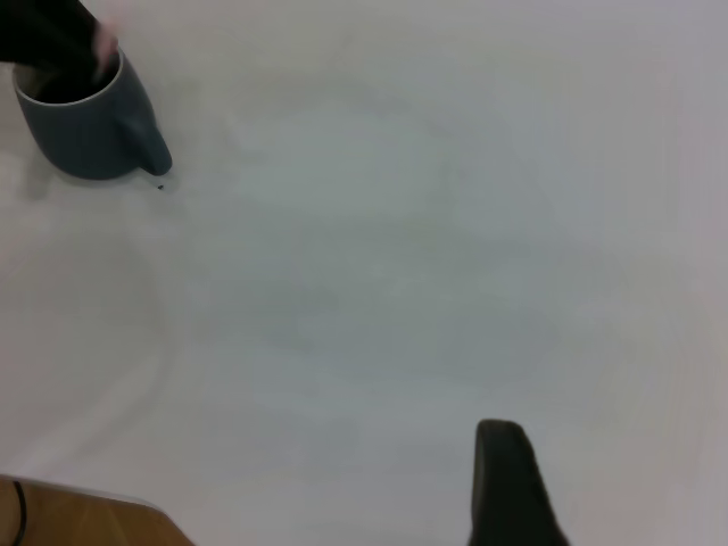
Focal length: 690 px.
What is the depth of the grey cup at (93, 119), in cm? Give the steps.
True span ≈ 9.5 cm
Edges: (30, 129), (152, 110)
Span in pixels = √((152 − 30)² + (129 − 110)²) = 123 px
Depth = focal length × true span ÷ span in pixels = 690 × 9.5 ÷ 123 = 53.3 cm
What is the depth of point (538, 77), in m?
0.66
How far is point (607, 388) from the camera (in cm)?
50.0
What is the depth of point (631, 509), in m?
0.46
